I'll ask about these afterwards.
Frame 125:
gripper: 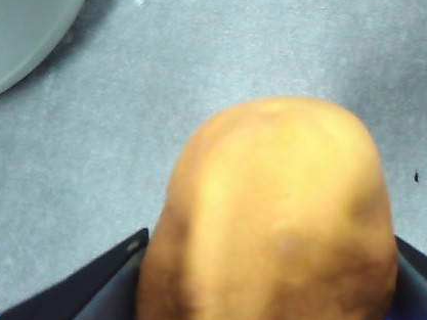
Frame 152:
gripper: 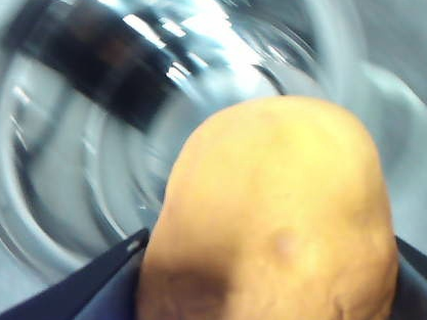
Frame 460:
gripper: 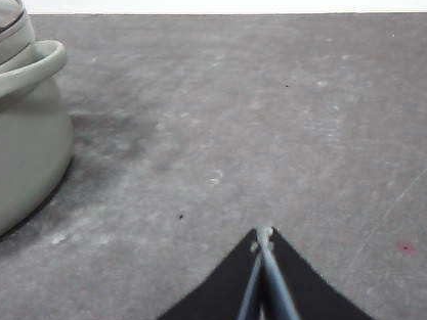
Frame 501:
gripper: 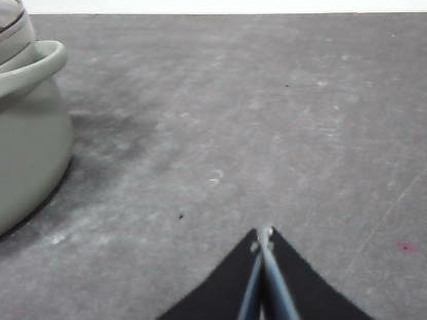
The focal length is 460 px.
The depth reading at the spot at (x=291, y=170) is 38 cm.
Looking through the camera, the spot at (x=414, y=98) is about 45 cm away.
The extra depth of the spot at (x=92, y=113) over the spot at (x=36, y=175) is 17 cm.
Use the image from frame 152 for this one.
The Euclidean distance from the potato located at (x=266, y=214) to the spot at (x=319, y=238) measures 1 cm.
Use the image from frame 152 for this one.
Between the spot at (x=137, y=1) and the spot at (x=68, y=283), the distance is 27 cm.
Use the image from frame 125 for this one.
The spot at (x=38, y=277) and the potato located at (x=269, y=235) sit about 26 cm from each other.
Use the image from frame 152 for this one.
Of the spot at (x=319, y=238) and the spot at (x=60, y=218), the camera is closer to the spot at (x=319, y=238).
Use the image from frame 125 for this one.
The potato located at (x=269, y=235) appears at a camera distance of 9 cm.
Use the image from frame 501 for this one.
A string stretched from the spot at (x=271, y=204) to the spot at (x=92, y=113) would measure 26 cm.
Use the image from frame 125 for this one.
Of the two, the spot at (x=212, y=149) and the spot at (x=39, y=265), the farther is the spot at (x=39, y=265).
